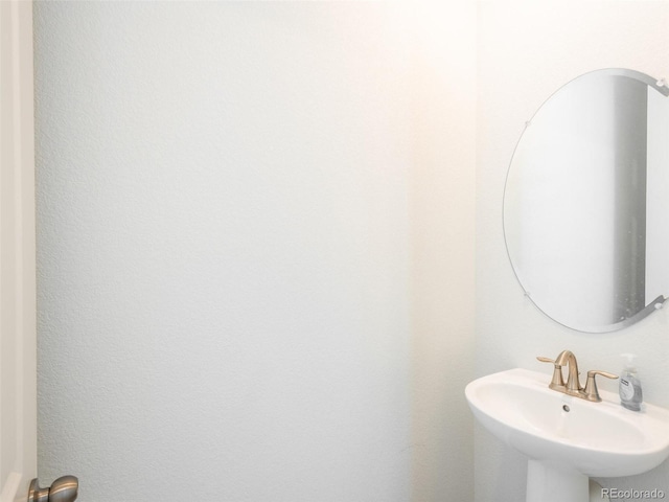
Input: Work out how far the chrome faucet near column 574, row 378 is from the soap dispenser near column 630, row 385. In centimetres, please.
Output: They're about 15.3 cm apart.
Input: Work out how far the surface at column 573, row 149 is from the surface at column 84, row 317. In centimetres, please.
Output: They're about 148.4 cm apart.
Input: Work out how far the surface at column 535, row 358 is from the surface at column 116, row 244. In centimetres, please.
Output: They're about 134.6 cm apart.
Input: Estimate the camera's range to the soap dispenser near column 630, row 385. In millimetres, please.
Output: 1215 mm, roughly.
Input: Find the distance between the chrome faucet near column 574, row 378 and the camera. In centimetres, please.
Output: Looks like 133.9 cm.
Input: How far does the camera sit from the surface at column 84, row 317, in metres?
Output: 1.073 m from the camera.
